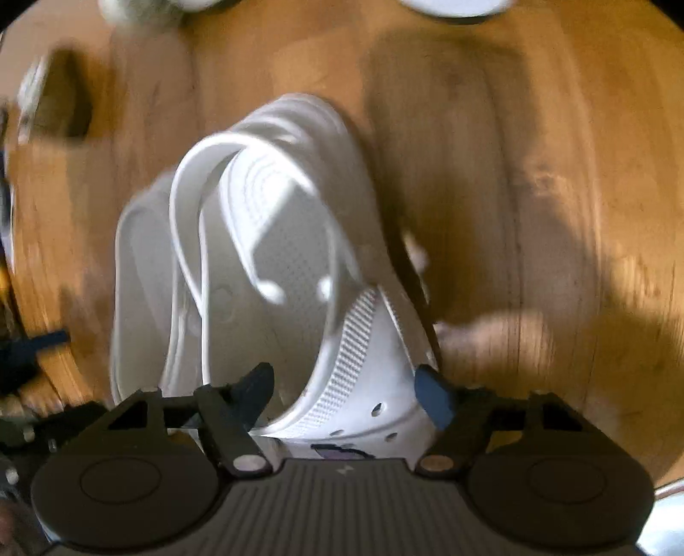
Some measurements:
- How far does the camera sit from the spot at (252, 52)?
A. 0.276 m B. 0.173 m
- B
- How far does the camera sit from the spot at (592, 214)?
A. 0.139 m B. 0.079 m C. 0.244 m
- A
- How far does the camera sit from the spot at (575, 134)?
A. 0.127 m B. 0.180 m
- A
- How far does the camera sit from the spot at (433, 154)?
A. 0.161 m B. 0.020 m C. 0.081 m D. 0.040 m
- A
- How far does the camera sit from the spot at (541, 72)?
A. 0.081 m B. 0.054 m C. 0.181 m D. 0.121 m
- D
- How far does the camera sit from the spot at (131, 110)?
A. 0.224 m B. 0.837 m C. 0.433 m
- A
